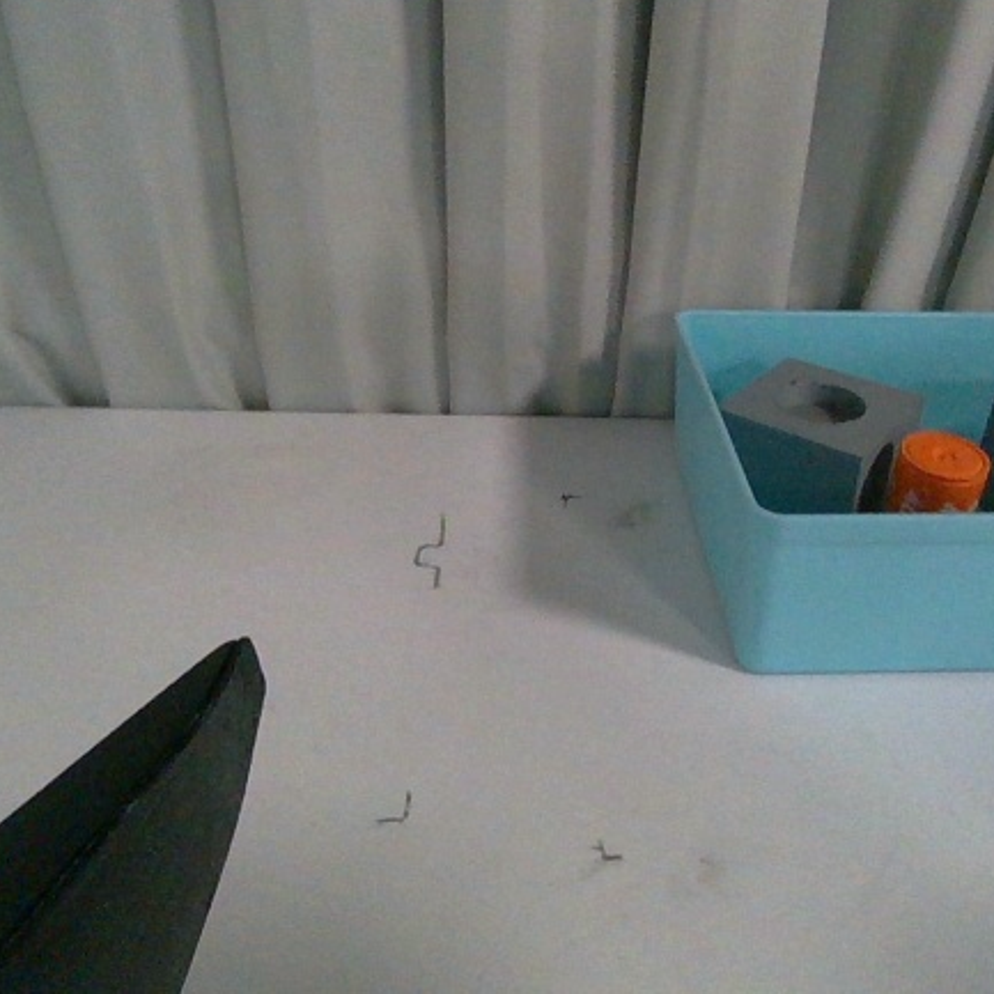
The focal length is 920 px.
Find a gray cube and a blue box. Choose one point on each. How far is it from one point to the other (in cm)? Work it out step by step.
Gray cube: pixel (816, 430), depth ≈ 50.0 cm
Blue box: pixel (825, 593), depth ≈ 42.8 cm
Offset across the image ≈ 8.0 cm
Depth offset = 50.0 − 42.8 = 7.2 cm
Total distance = √(offset across the image² + depth offset²) = √(8.0² + 7.2²) = 10.8 cm
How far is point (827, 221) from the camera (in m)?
0.611
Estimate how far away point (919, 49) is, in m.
0.548
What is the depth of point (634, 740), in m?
0.429
